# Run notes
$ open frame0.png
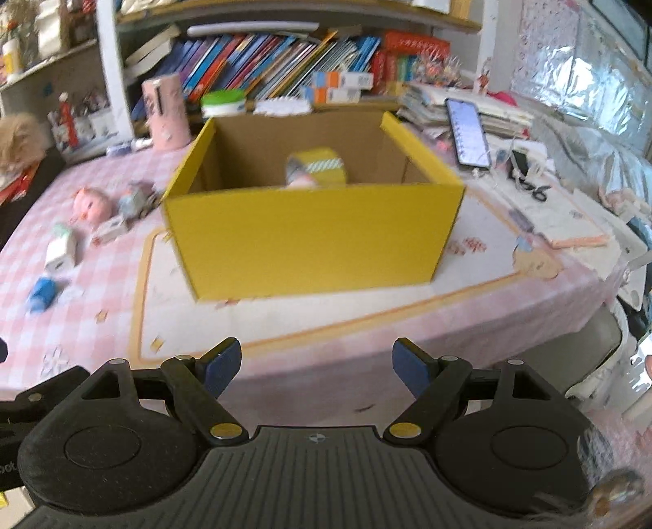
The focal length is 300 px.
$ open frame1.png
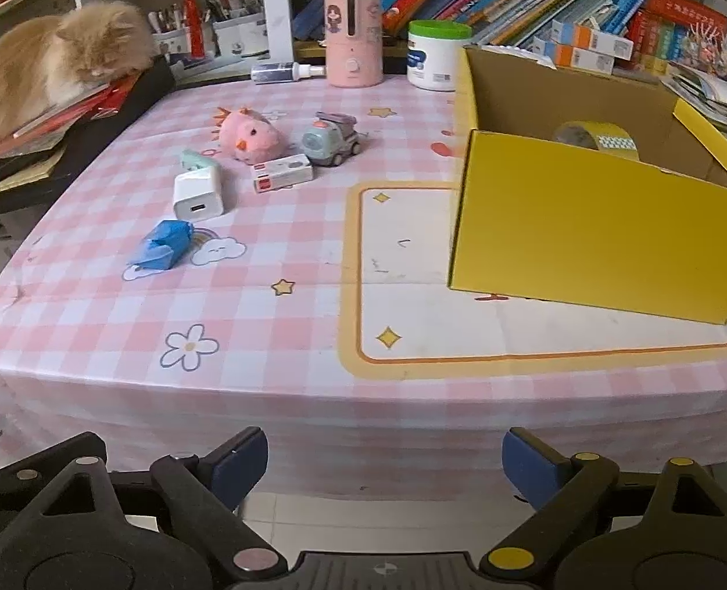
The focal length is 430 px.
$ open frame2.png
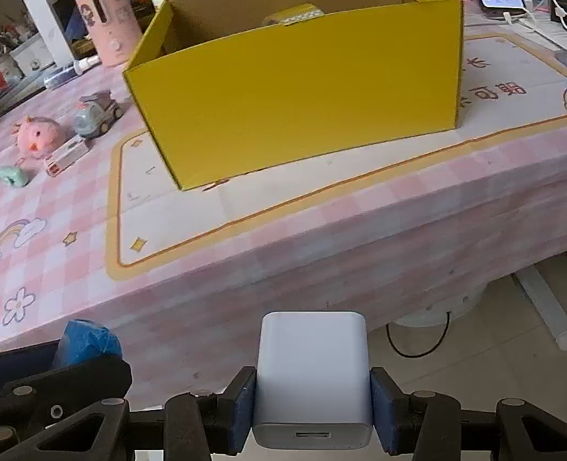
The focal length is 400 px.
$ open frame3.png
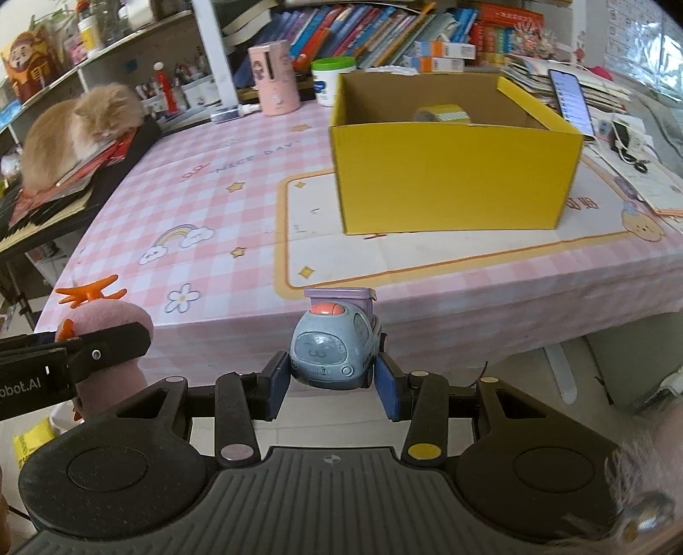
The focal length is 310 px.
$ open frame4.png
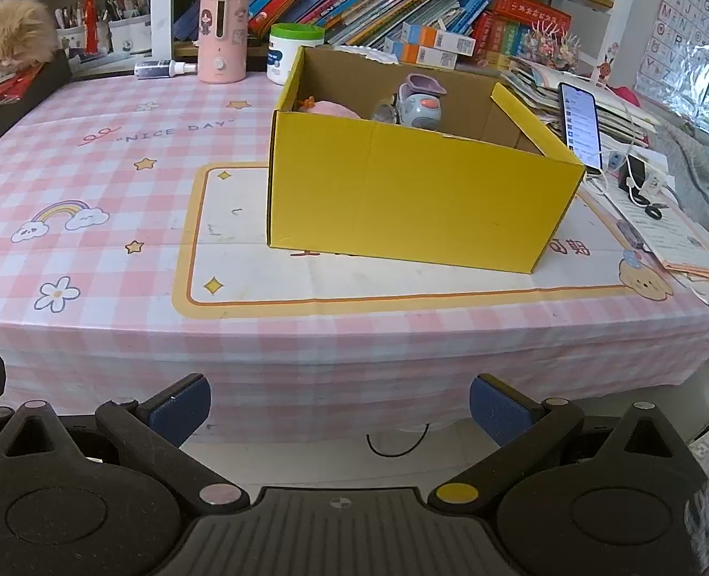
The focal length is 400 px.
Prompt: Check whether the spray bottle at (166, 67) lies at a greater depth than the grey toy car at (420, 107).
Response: Yes.

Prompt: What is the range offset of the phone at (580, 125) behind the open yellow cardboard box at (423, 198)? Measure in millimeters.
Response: 271mm.

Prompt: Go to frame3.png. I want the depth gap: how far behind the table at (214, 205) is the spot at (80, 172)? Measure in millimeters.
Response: 98mm.

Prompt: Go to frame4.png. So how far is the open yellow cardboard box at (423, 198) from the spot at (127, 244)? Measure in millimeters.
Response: 249mm.

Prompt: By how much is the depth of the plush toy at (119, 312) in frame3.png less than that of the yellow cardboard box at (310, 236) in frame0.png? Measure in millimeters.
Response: 99mm.

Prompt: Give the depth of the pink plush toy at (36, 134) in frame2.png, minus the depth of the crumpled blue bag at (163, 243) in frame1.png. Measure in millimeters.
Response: 123mm.

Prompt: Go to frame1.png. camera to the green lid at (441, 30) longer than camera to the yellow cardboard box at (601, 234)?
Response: Yes.

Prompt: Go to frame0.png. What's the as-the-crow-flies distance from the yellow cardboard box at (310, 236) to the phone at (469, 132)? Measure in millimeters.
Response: 482mm.

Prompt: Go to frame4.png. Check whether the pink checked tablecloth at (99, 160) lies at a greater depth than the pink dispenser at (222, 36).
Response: No.

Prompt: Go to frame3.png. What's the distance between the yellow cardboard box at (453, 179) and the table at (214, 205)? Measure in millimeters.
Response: 309mm.

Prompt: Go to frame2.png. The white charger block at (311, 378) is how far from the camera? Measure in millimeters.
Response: 125mm.

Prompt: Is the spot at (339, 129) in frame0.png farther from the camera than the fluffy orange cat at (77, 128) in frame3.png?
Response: No.

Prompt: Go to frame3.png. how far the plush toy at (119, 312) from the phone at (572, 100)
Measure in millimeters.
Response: 770mm.

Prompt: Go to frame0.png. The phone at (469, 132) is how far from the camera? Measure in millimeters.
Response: 513mm.

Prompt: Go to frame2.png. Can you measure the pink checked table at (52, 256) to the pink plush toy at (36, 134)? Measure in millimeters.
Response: 209mm.

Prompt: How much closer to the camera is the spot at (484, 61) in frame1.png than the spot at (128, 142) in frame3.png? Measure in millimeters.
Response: 211mm.

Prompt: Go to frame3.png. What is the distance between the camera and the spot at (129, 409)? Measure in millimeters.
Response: 66mm.

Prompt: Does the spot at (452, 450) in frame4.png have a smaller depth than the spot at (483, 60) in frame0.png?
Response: No.

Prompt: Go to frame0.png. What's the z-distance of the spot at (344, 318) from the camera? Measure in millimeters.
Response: 287mm.

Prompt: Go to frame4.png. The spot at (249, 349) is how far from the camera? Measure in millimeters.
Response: 278mm.

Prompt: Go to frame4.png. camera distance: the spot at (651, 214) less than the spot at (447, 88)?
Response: No.

